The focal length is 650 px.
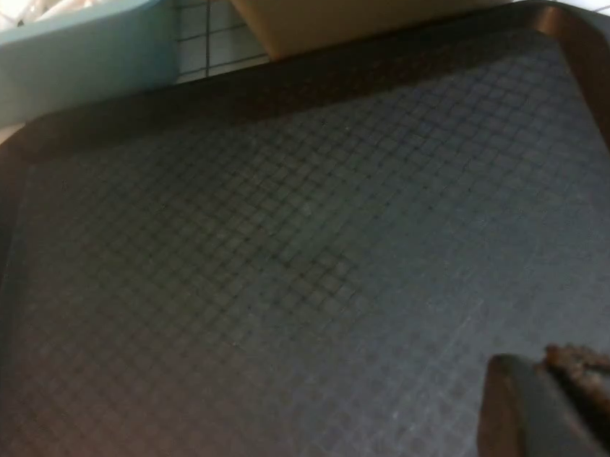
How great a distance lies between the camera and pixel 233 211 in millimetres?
403

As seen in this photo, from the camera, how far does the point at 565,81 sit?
40.2cm

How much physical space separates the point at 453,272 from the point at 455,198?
0.05 metres

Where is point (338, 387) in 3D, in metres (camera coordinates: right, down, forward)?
(0.016, 0.078, 0.320)

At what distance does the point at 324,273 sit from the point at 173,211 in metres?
0.11

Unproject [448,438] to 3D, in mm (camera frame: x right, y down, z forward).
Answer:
(64, 94, 294)

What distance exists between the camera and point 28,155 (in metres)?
0.47

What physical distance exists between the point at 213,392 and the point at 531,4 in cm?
31.3

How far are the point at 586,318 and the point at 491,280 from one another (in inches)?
1.84

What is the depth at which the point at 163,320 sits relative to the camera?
368mm

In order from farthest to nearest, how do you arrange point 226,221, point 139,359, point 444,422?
point 226,221 → point 139,359 → point 444,422

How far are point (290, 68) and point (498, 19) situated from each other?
140mm

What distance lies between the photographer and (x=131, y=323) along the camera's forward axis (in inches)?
14.67

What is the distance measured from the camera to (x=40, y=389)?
14.20 inches

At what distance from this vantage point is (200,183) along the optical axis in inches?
16.69

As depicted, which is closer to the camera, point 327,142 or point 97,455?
point 97,455

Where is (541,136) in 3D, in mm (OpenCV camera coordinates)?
(136, -53, 381)

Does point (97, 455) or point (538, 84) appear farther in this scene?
point (538, 84)

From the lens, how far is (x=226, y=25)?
0.52 meters

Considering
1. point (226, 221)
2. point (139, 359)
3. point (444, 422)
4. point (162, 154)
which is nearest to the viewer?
point (444, 422)

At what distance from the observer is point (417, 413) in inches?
11.96

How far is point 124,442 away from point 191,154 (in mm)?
194

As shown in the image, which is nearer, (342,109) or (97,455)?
(97,455)
